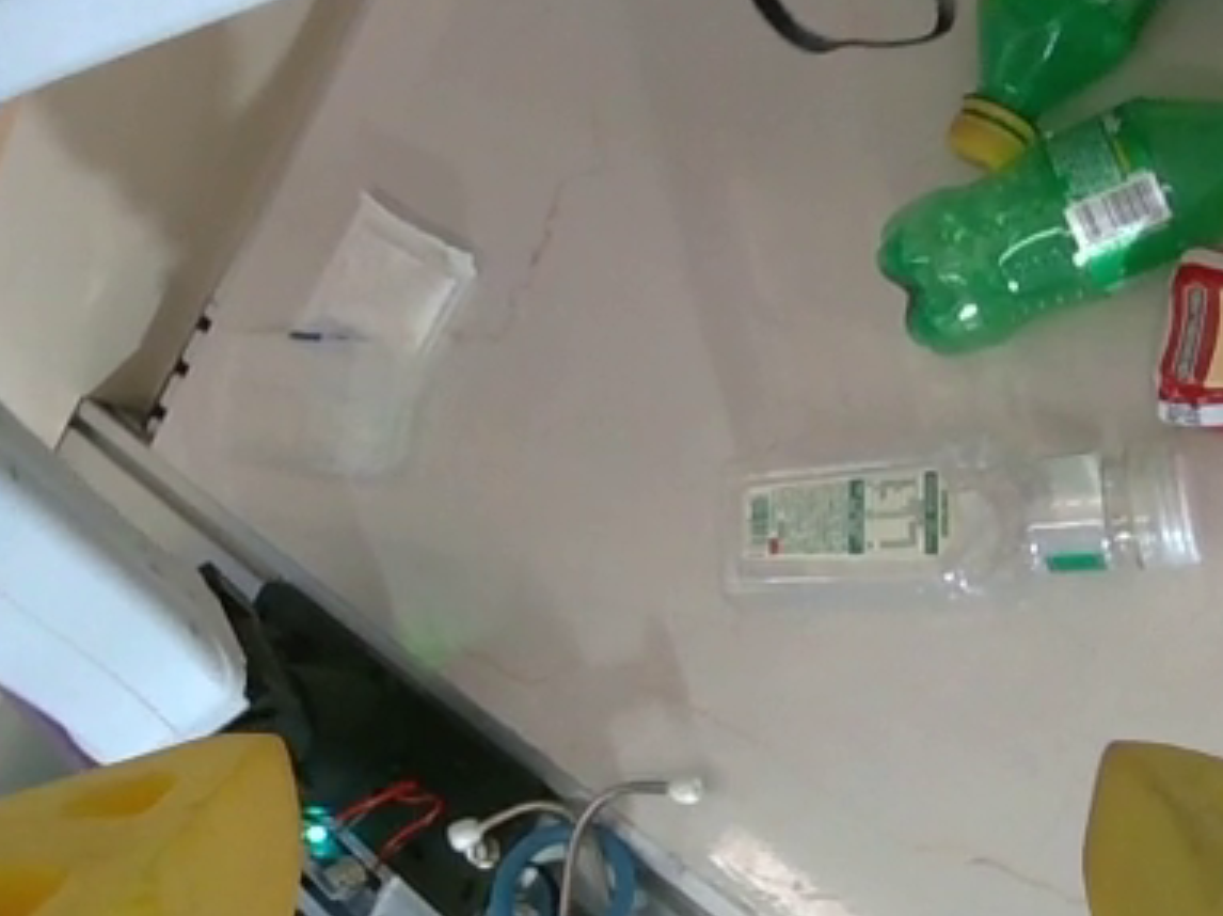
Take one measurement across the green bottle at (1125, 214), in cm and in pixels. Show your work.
Actual span ≈ 5.3 cm
Opposite edges: (1083, 125), (1150, 267)
Span in the image = √((1150 − 1083)² + (267 − 125)²) = 157 px
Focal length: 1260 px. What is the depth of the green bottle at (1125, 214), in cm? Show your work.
Distance from the camera = focal length × actual span ÷ span in the image = 1260 × 5.3 ÷ 157 = 42.5 cm
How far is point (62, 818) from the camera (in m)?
0.076
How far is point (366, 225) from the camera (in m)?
0.669
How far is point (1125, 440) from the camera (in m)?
0.451
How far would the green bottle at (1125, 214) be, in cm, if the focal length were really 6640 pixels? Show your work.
Distance from the camera = focal length × actual span ÷ span in the image = 6640 × 5.3 ÷ 157 = 224.2 cm
